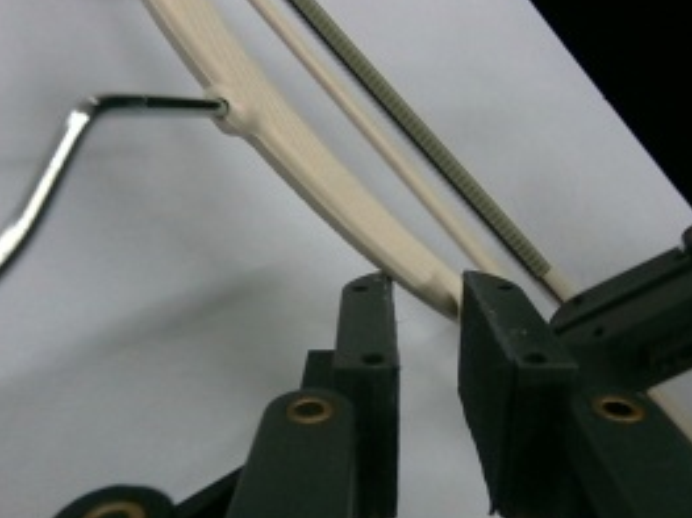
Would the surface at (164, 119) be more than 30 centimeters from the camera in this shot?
No.
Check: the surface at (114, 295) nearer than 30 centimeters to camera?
Yes.
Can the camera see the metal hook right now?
Yes.
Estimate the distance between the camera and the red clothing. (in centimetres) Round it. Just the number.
Not in frame.
